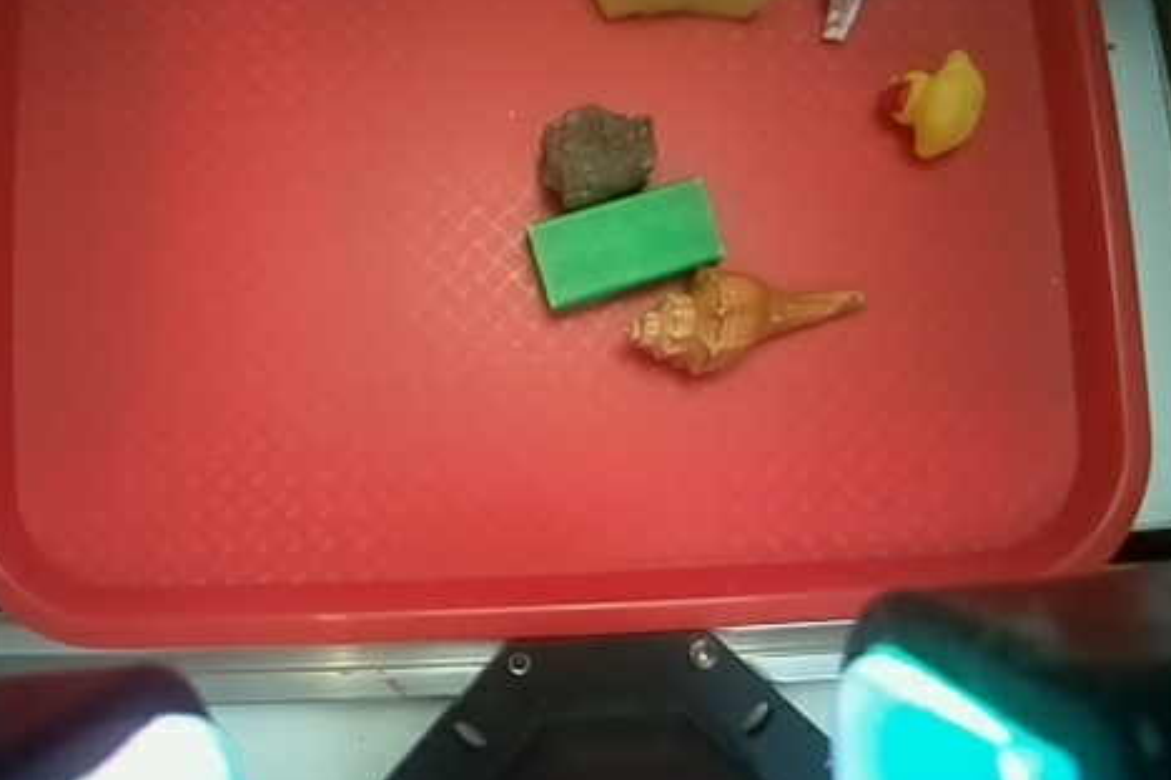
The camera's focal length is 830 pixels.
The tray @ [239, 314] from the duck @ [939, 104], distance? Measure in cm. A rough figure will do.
25 cm
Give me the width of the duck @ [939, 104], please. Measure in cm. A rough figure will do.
3 cm
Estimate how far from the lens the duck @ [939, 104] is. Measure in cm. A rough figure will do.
27 cm
